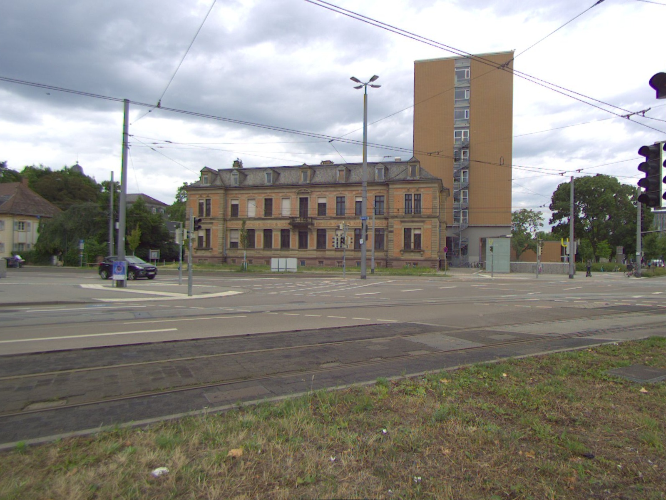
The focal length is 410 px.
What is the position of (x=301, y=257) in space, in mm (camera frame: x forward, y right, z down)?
(55690, -4184, 990)

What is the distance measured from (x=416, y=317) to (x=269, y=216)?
160ft

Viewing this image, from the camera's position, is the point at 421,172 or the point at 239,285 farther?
the point at 421,172

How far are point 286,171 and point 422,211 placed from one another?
20384 millimetres

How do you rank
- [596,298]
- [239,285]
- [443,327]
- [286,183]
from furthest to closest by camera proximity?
[286,183] → [239,285] → [596,298] → [443,327]

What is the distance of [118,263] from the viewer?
67.6ft

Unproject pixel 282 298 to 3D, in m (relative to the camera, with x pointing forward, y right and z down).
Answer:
(14.55, -1.76, 1.66)

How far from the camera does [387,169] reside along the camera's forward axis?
2120 inches

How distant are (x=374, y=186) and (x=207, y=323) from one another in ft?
149

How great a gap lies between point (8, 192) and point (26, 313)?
71253mm

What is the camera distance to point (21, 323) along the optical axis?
9.19 meters

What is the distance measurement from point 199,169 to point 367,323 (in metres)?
55.5

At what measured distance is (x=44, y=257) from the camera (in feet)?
198

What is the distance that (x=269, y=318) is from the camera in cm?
994

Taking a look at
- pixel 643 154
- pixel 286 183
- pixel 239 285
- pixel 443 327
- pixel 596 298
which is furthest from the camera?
pixel 286 183

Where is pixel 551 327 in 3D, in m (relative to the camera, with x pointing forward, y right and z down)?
(8.95, 4.90, 1.66)

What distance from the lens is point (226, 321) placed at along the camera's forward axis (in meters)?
9.28

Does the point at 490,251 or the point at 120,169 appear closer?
the point at 120,169

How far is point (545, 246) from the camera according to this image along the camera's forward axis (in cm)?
7564

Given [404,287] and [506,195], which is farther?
[506,195]

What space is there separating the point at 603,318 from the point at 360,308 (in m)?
6.37

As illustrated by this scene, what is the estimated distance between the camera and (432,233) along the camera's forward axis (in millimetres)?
49881

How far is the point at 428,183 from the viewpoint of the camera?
5005 cm
